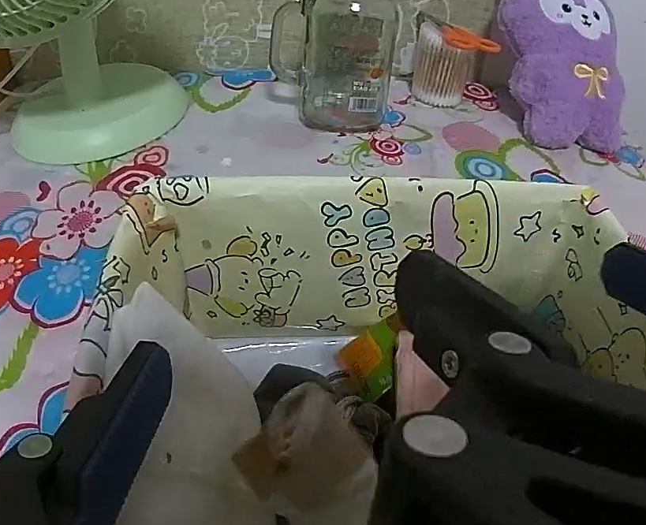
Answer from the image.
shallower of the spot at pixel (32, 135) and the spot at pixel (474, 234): spot at pixel (474, 234)
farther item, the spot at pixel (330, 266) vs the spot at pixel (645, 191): spot at pixel (645, 191)
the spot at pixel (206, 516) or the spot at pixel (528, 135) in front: spot at pixel (206, 516)
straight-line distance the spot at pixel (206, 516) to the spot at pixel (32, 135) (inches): 14.3
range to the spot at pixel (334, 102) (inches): 14.9
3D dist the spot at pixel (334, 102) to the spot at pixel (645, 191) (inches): 11.9
